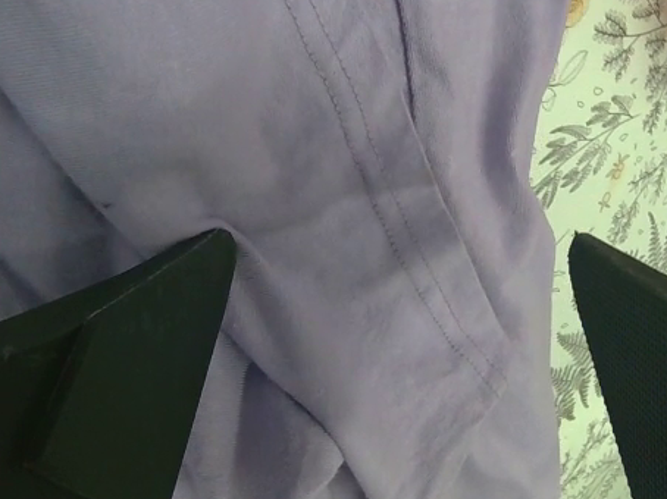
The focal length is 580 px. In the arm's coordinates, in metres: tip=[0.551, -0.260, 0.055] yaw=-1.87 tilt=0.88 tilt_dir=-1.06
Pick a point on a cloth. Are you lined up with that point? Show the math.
Cloth: pixel (276, 30)
Going straight down, the gripper lands at: (338, 215)
Gap right in the image ≈ -0.014 m
Gap up in the image ≈ 0.053 m
Image right, in the arm's axes = (cos(yaw), sin(yaw)) = (cos(-1.87), sin(-1.87)) = (-0.295, -0.956)
Image up, in the arm's axes = (-sin(yaw), cos(yaw)) = (0.956, -0.295)
Move = gap right * image right + gap up * image up = -0.014 * (-0.295, -0.956) + 0.053 * (0.956, -0.295) = (0.055, -0.002) m
Target = tip + move = (0.551, -0.260) + (0.055, -0.002) = (0.606, -0.262) m
Distance to move = sqrt(0.055^2 + (-0.002)^2) = 0.055 m
Lined up (within 0.02 m)? 0.055 >= 0.02, so no
